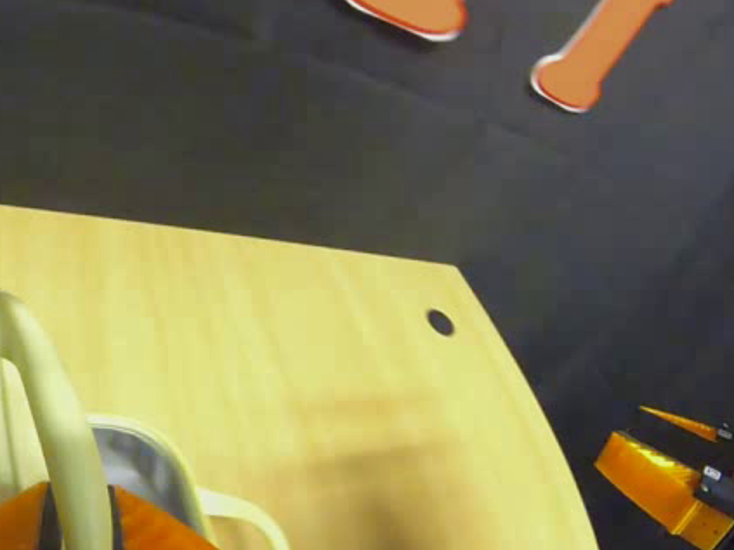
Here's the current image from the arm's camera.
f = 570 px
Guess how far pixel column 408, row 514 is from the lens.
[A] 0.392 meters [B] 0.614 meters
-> [B] 0.614 meters
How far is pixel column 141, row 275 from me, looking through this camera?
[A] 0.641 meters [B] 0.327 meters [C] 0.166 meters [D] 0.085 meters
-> [A] 0.641 meters
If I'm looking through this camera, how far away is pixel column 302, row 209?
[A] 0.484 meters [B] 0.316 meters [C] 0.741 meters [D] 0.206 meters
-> [C] 0.741 meters
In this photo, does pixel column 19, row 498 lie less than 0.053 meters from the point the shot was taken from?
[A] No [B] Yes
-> [A] No
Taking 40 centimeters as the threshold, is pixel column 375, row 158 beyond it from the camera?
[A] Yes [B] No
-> [A] Yes
